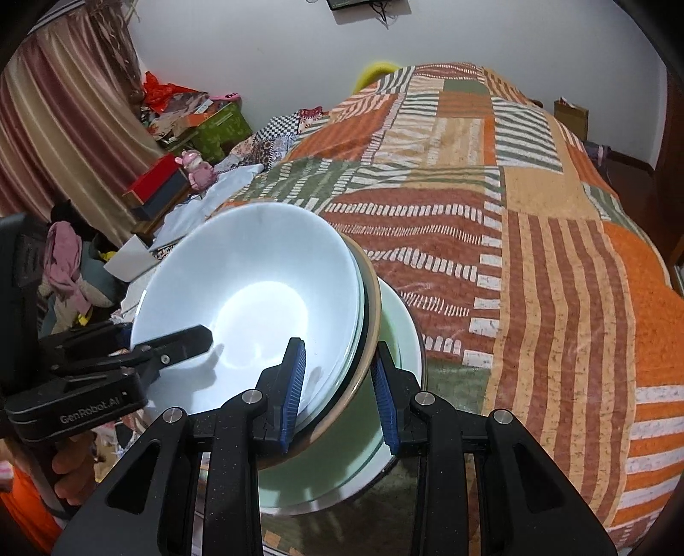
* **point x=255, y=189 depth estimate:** 429 mm
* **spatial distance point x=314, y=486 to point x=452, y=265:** 183 mm
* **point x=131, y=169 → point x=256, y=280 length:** 1810 mm
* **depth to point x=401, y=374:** 91 mm
